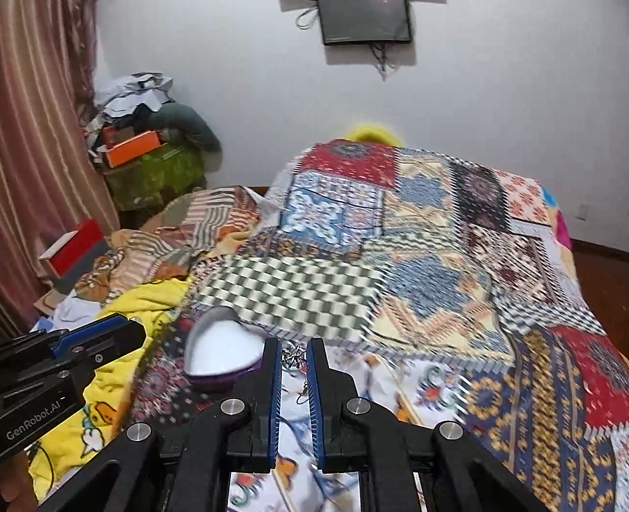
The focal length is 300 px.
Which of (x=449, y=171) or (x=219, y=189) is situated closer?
(x=449, y=171)

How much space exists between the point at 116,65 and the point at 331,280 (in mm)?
2126

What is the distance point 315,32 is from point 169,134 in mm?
901

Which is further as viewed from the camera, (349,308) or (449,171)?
(449,171)

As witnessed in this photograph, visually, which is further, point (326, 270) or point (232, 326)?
point (326, 270)

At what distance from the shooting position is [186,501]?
0.041 metres

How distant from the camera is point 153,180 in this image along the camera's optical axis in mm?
1344

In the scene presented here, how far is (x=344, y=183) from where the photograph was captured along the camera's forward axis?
67.9cm

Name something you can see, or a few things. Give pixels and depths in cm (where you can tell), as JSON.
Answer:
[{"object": "orange box", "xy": [133, 147], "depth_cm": 121.6}, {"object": "screen", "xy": [364, 13]}]

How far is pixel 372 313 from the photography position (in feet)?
1.063

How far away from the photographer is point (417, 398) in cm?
25.8

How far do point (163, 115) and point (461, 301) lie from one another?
1543mm

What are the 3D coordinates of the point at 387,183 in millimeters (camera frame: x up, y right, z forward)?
(172, 175, 690)

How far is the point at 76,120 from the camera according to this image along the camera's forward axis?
1.212m

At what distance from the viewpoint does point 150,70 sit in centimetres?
138.5

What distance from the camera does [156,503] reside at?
0.153 ft

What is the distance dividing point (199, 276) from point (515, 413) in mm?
498

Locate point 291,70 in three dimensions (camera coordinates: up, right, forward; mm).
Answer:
(908, -91, 1271)
